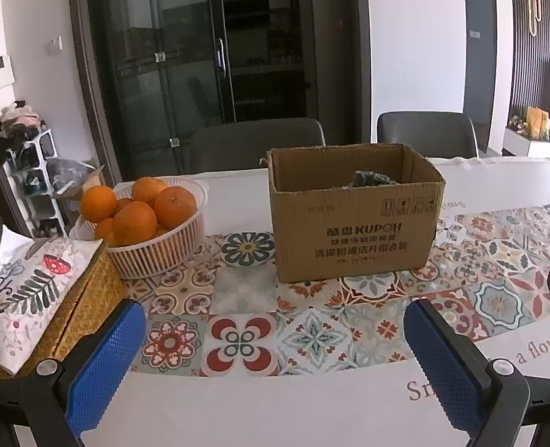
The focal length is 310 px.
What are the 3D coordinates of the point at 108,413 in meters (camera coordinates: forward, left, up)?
(0.279, 0.193, -0.224)

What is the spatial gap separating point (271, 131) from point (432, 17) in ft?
4.135

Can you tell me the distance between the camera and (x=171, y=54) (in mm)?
1441

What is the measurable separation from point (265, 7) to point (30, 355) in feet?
5.946

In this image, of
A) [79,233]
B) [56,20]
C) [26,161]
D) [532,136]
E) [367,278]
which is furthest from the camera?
[532,136]

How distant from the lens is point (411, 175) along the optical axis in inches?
18.76

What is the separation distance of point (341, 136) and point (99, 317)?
5.701 feet

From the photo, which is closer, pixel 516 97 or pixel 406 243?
pixel 406 243

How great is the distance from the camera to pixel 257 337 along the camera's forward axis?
377mm

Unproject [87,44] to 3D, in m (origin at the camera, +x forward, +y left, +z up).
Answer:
(1.292, 1.037, 0.976)

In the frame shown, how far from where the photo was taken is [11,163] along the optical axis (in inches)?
53.67

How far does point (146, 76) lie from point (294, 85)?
0.851 m

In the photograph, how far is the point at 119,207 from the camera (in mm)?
567

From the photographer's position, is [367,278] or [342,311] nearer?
[342,311]

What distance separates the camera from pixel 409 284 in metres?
0.426

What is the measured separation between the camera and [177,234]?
1.547ft

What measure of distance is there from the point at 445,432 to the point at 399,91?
5.286 feet

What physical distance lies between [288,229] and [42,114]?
1900 mm

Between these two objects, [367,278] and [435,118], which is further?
[435,118]

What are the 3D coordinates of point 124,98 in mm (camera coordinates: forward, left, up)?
(1554, 870, 716)

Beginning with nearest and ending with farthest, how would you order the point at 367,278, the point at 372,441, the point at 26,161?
the point at 372,441
the point at 367,278
the point at 26,161

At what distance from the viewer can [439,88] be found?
1451 millimetres

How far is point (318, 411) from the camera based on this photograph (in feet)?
0.934
